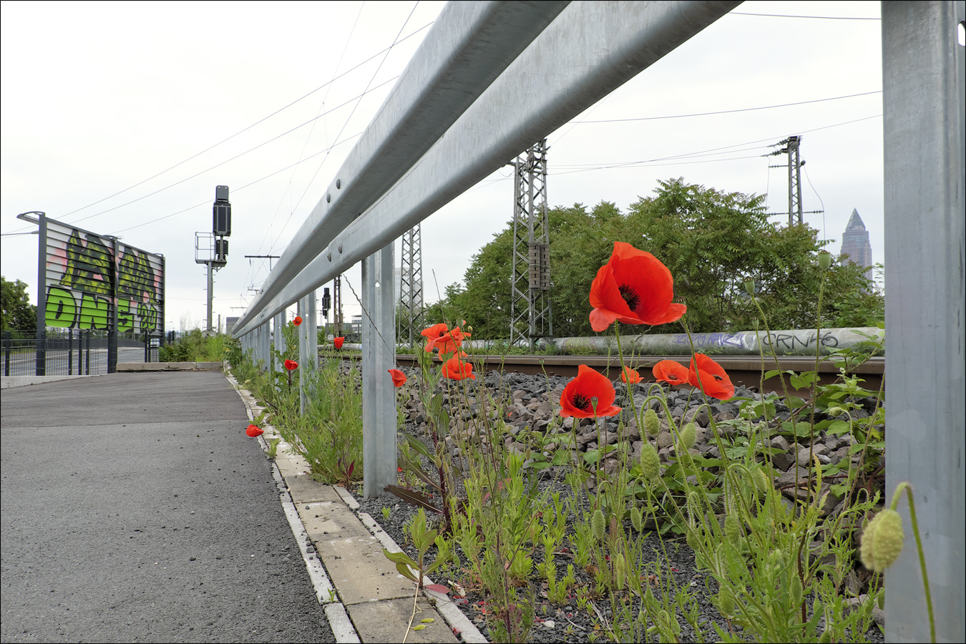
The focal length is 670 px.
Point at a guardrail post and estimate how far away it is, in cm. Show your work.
Position in the image: (378, 373)
Opposite edges: (378, 251), (378, 494)
Apparent size = 494 − 251 = 243 px
Actual size ≈ 70.0 cm
Depth = focal length × actual size / apparent size = 670 × 70.0 / 243 = 193.0 cm
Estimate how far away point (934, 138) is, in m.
0.758
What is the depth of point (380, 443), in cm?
193.0
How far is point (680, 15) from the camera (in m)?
0.812
